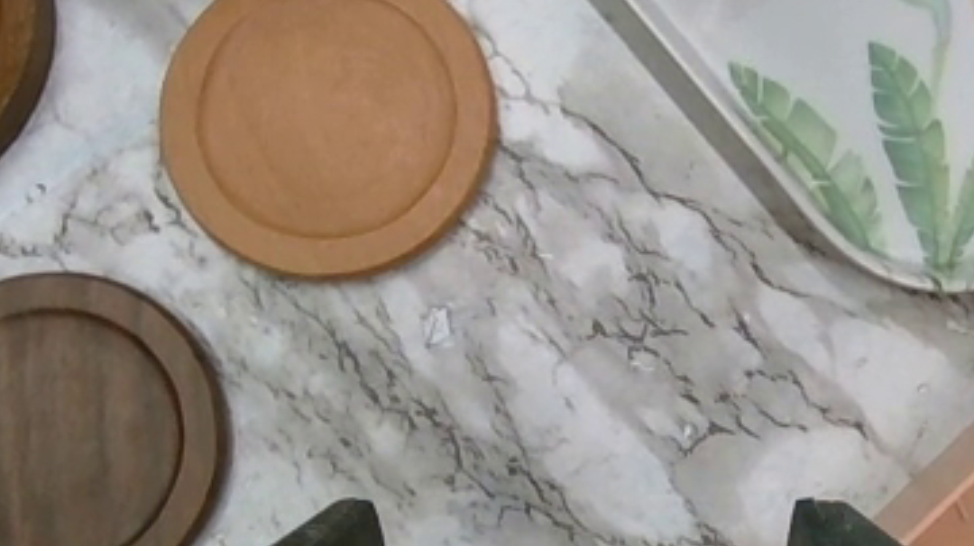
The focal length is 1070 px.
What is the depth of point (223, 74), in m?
0.29
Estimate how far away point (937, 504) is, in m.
0.25
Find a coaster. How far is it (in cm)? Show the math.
Pixel: (331, 98)
Opposite edges: (160, 118), (493, 118)
Size in pixels = 493 − 160 = 333 px
Real size ≈ 8.9 cm
Depth = focal length × real size / size in pixels = 1070 × 8.9 / 333 = 28.6 cm
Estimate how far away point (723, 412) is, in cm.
29.0
